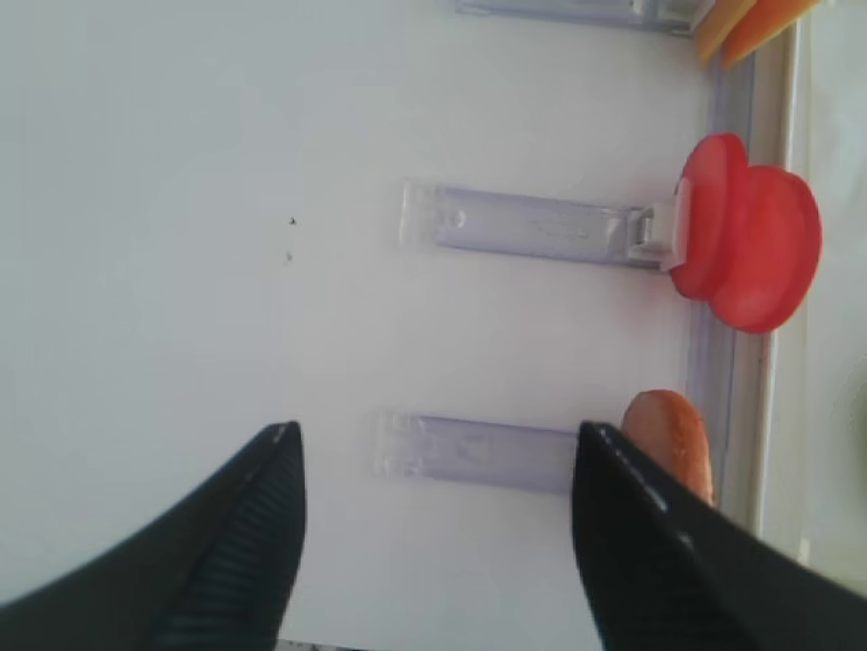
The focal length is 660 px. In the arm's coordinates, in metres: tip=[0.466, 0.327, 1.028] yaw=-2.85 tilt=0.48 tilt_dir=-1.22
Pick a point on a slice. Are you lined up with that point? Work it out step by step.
Slice: pixel (664, 426)
Going straight down, the gripper lands at: (447, 393)
Offset right in the image ≈ 0.094 m
Offset up in the image ≈ -0.010 m
Image right, in the arm's axes = (cos(yaw), sin(yaw)) = (cos(-2.85), sin(-2.85)) = (-0.958, -0.287)
Image up, in the arm's axes = (-sin(yaw), cos(yaw)) = (0.287, -0.958)
Move = offset right × image right + offset up × image up = 0.094 × (-0.958, -0.287) + (-0.010) × (0.287, -0.958) = (-0.093, -0.017) m
New position = tip + move = (0.466, 0.327) + (-0.093, -0.017) = (0.373, 0.310) m
Distance to move = √((-0.093)² + (-0.017)²) = 0.095 m
Lined up (within 0.02 m)? 0.095 ≥ 0.02, so no
